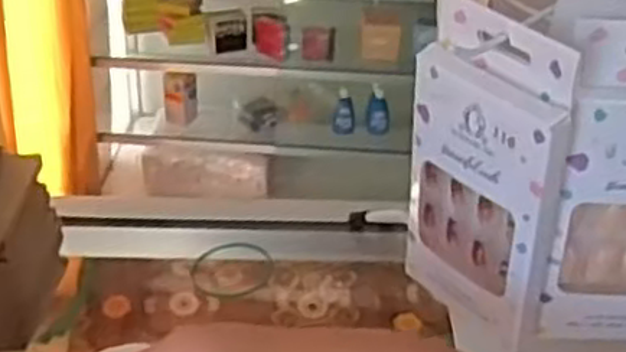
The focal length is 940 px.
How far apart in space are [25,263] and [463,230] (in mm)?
245

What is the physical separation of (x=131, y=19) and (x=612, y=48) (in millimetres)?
1826

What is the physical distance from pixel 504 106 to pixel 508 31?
0.03 metres

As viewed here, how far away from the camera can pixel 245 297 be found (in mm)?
2035

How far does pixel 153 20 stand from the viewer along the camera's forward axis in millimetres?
2072

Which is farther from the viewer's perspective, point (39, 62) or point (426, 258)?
point (39, 62)

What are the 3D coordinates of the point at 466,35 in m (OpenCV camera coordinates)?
(0.060, -0.055, 0.371)

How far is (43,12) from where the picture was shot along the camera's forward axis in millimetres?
1600

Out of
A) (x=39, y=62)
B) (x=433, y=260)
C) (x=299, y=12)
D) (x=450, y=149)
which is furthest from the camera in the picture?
(x=299, y=12)

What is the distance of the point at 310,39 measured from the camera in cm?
195.1

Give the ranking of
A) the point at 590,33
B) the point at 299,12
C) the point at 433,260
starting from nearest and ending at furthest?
the point at 590,33 < the point at 433,260 < the point at 299,12

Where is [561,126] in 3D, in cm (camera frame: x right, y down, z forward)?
(9.0, -1.8, 34.2)

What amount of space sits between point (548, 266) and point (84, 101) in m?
1.57

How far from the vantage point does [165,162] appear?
210.8 centimetres

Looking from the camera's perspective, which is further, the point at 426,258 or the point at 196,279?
the point at 196,279

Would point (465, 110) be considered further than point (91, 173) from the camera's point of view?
No

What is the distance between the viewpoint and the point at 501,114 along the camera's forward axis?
356 millimetres

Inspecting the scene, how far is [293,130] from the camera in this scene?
2035 mm

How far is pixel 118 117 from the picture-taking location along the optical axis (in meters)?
2.33

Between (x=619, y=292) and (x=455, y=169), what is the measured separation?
8.9cm

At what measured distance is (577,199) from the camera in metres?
0.37

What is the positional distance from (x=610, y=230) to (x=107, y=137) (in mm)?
1866

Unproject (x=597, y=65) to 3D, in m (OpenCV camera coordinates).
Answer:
(0.106, -0.041, 0.355)
